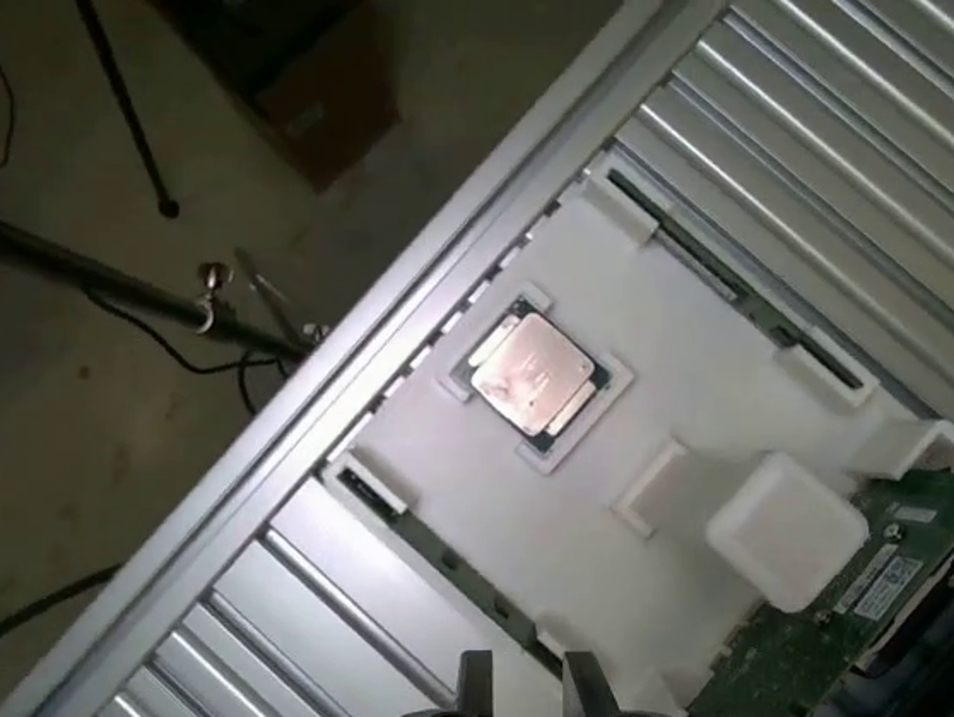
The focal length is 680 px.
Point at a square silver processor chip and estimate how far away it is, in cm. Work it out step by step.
Location: (532, 372)
Edges: (490, 336), (574, 411)
Apparent size = √((574 - 490)² + (411 - 336)²) = 113 px
Physical size ≈ 4.8 cm
Depth = focal length × physical size / apparent size = 680 × 4.8 / 113 = 28.9 cm
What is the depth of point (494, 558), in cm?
29.7
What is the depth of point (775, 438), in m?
0.291
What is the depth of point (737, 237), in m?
0.305
